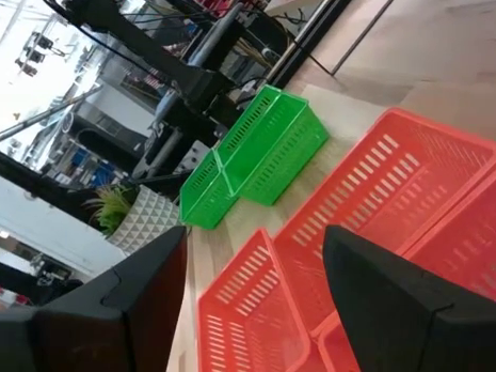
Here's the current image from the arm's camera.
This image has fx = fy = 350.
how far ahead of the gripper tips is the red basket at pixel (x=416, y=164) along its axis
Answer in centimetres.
About 18.7cm, forward only.
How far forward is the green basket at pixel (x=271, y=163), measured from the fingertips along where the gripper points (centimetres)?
Around 34.8cm forward.
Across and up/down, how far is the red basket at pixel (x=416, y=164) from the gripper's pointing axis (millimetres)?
It's 153mm to the right and 34mm down in the gripper's frame.
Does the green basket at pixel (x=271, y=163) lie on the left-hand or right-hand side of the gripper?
Right for the green basket at pixel (x=271, y=163).
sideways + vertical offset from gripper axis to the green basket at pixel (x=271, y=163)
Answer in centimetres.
Move 5.0cm to the right and 8.4cm down.
